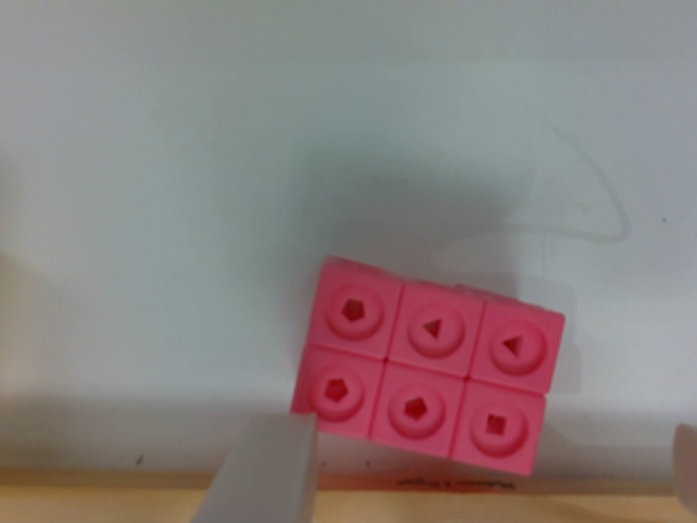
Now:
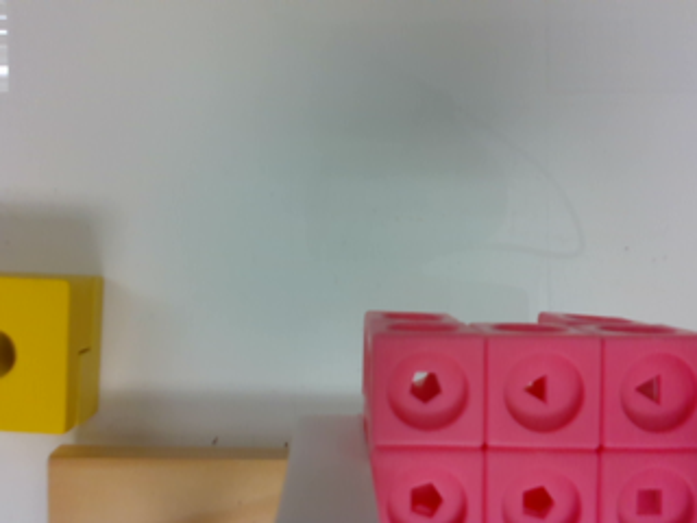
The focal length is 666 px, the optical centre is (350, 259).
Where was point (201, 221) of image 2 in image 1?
[122, 178]
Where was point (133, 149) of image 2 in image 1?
[34, 82]
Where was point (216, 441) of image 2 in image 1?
[141, 460]
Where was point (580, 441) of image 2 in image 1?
moved
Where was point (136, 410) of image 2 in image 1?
[38, 420]
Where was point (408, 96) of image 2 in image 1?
[392, 20]
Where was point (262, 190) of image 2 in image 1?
[201, 139]
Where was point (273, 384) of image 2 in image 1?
[214, 389]
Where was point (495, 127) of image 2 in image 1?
[504, 62]
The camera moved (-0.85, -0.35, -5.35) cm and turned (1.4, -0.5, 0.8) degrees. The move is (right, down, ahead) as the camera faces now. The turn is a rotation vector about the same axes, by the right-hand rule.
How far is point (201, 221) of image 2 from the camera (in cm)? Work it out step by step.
Same point in image 1: (122, 178)
Lens distortion: small
Corrected for the turn = (122, 178) rotated by (-1.4, 0.5, -0.8) degrees = (128, 198)
Parallax in x = 128 - 201 = -73 px
Pixels from centre = 128 - 350 = -222 px
Depth = (focal length * move right - pixels from centre * move ahead) / parallax = (666 * (-0.85) - (-222) * (-5.35)) / (-73) = (-566.1 - 1187.7) / (-73) = -1753.8 / (-73) = 24.0 cm
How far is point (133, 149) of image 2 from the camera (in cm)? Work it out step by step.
Same point in image 1: (34, 82)
Lens distortion: small
Corrected for the turn = (34, 82) rotated by (-1.4, 0.5, -0.8) degrees = (41, 104)
Parallax in x = 41 - 133 = -92 px
Pixels from centre = 41 - 350 = -309 px
Depth = (focal length * move right - pixels from centre * move ahead) / parallax = (666 * (-0.85) - (-309) * (-5.35)) / (-92) = (-566.1 - 1653.15) / (-92) = -2219.25 / (-92) = 24.1 cm
